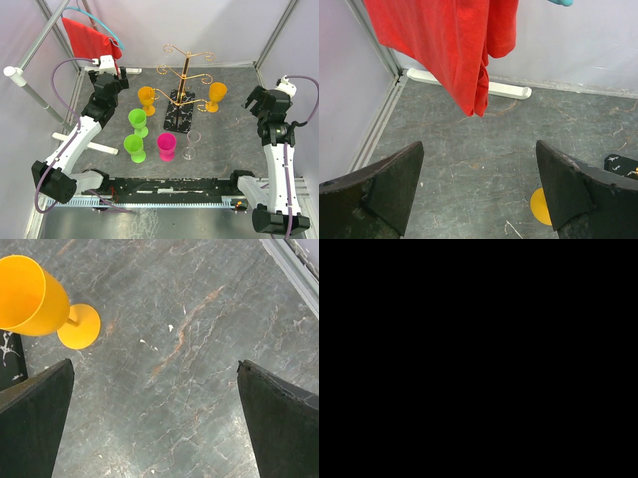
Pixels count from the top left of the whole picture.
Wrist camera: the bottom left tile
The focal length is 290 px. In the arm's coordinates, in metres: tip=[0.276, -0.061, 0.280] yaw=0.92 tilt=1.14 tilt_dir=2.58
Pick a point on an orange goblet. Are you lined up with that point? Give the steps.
Orange goblet: pixel (18, 296)
Where the gripper would land if lowered vertically: (194, 394)
Offset right in the image ≈ -0.206 m
Offset up in the image ≈ 0.117 m
Image right, in the arm's axes = (cos(yaw), sin(yaw)) = (cos(0.92), sin(0.92)) = (0.606, 0.796)
Image up, in the arm's axes = (-sin(yaw), cos(yaw)) = (-0.796, 0.606)
Move = offset right × image right + offset up × image up = -0.206 × (0.606, 0.796) + 0.117 × (-0.796, 0.606) = (-0.218, -0.093) m
New position = tip + move = (0.276, -0.061) + (-0.218, -0.093) = (0.058, -0.154) m
Length of the move = √((-0.218)² + (-0.093)²) = 0.237 m
Lined up (within 0.02 m)? 0.237 ≥ 0.02, so no
